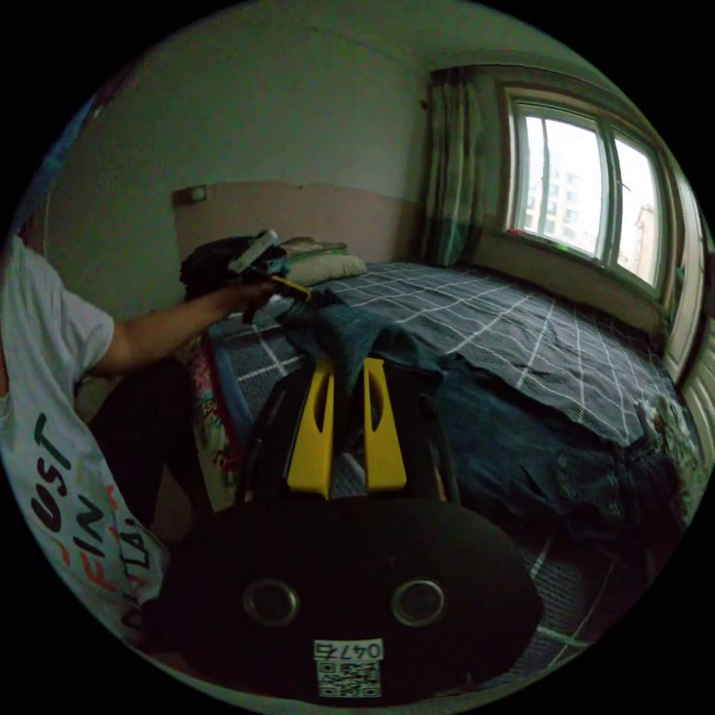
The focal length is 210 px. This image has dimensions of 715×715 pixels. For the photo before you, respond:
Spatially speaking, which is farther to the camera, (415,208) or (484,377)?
(415,208)

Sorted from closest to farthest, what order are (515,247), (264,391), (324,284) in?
(264,391) < (324,284) < (515,247)

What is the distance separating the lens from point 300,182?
1539 mm

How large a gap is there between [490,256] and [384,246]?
152.3 centimetres

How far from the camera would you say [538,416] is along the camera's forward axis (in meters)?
0.540

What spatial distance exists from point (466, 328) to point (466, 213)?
7.731 feet

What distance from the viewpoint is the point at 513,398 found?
60.7cm

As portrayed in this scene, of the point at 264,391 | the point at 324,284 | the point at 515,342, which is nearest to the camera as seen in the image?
the point at 264,391

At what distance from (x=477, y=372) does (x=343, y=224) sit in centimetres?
213.5

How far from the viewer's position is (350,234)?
6.989 feet

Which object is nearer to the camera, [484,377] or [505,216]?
[484,377]

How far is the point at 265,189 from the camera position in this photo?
1.407 meters

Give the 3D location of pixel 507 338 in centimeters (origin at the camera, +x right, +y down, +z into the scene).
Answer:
(81.4, -13.8, 97.3)

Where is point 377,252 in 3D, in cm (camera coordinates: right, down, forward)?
(23.3, -140.2, 243.4)

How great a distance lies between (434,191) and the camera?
2156mm

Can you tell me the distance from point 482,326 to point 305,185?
6.681ft

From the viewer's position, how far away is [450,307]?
124.7cm

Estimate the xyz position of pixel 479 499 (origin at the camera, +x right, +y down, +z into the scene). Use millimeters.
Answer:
(263, 295, 356)

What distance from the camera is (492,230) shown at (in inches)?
86.55

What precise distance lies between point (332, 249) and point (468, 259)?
2.129 m

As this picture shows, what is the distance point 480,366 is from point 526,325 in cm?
83.3

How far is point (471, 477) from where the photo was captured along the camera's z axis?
404 mm
